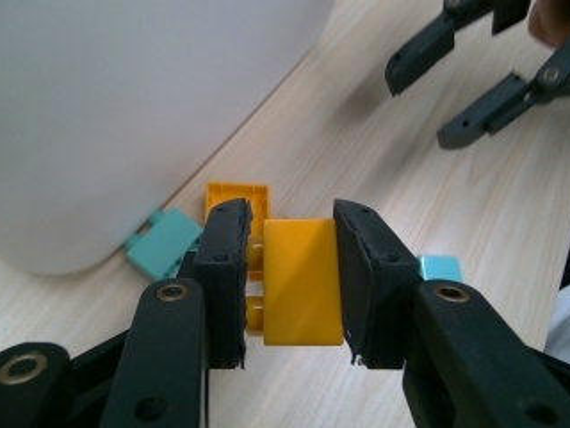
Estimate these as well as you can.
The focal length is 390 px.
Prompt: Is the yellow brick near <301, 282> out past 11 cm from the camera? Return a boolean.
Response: false

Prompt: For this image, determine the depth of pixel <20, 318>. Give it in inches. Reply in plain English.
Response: Measured from the camera, pixel <20, 318> is 6.2 in away.

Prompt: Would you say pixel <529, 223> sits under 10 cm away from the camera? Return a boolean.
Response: false

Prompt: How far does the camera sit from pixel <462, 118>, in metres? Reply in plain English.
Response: Pixel <462, 118> is at a depth of 0.180 m.

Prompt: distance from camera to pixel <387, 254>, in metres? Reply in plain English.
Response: In this image, the depth of pixel <387, 254> is roughly 0.071 m.

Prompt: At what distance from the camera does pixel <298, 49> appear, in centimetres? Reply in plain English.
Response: The camera sees pixel <298, 49> at a depth of 22.8 cm.

